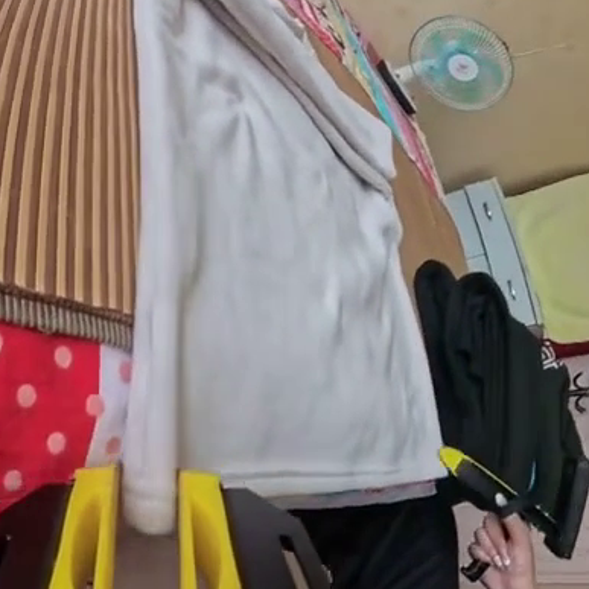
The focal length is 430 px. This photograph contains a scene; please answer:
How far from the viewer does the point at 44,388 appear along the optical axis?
17.3 centimetres

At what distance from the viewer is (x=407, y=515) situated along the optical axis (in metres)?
0.724

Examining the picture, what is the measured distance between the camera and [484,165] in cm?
268.8

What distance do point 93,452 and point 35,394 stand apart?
0.049 meters

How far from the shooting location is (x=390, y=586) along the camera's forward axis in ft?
2.080

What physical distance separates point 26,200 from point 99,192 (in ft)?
0.164

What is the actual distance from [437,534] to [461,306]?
415 mm

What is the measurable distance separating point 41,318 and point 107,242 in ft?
0.217

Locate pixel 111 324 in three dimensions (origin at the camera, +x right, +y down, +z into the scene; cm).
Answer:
(-9.2, 1.2, 21.0)

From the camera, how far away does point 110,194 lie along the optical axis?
9.65 inches

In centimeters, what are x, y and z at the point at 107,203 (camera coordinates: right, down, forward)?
(-10.2, -5.8, 24.0)

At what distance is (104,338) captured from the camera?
0.668 ft

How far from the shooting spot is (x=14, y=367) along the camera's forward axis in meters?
0.161

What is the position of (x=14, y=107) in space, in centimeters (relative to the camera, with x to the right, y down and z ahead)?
(-14.0, -12.0, 21.0)

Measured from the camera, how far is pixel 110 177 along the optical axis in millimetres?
251

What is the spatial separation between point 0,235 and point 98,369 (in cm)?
8.2

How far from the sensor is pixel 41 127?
0.728ft

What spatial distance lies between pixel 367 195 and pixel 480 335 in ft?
1.118
